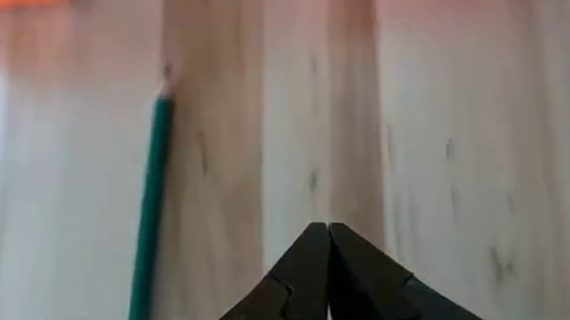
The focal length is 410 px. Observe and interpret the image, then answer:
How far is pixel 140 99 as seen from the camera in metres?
0.168

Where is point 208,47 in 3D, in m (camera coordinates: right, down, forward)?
(-0.031, -0.045, 0.167)

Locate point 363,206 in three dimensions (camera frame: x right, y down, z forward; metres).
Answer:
(0.028, 0.017, 0.146)

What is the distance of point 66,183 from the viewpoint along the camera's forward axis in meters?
0.167

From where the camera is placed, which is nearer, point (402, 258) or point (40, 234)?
point (402, 258)

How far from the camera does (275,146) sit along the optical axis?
155 mm

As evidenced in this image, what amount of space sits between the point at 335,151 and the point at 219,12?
0.244 feet

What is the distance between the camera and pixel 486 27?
0.489ft

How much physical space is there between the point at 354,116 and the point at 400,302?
0.097 meters

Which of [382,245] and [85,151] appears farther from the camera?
[85,151]

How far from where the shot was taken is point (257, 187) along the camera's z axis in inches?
6.04

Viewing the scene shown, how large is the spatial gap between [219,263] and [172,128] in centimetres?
5.6

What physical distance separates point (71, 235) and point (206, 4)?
10.7cm

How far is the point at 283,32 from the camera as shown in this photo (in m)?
0.162

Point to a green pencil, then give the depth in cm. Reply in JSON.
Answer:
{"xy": [150, 207], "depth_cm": 15.9}

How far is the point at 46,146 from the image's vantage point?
6.75 inches

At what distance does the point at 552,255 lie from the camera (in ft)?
0.434

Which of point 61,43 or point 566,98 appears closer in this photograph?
point 566,98
